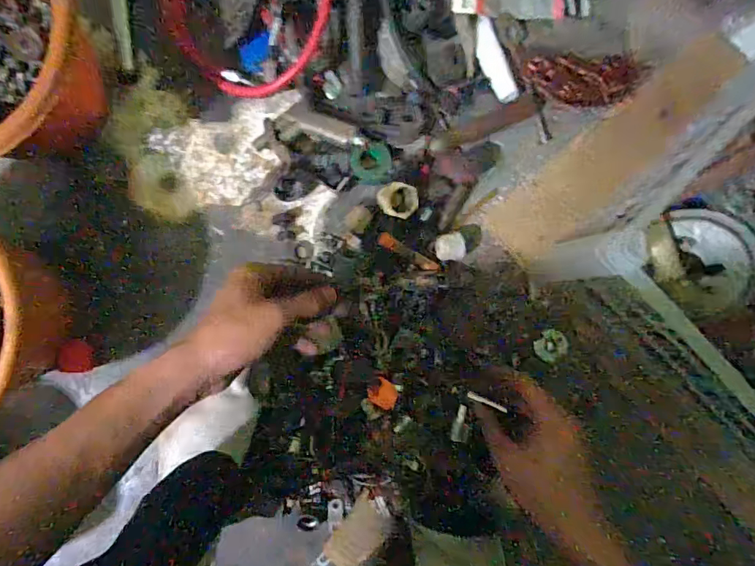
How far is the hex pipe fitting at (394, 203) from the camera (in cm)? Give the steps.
Edge pixels: (376, 200), (419, 200)
Actual size ≈ 4.5 cm
Apparent size = 419 - 376 = 43 px
Focal length ≈ 450 px
Distance = focal length · actual size / apparent size = 450 · 4.5 / 43 = 47.1 cm
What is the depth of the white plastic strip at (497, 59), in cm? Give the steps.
Edge pixels: (478, 17), (512, 102)
Actual size ≈ 9.8 cm
Apparent size = √((512 - 478)² + (102 - 17)²) = 92 px
Distance = focal length · actual size / apparent size = 450 · 9.8 / 92 = 47.9 cm
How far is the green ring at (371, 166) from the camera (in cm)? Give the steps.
Edge pixels: (349, 163), (393, 163)
Actual size ≈ 4.8 cm
Apparent size = 393 - 349 = 44 px
Distance = focal length · actual size / apparent size = 450 · 4.8 / 44 = 49.1 cm
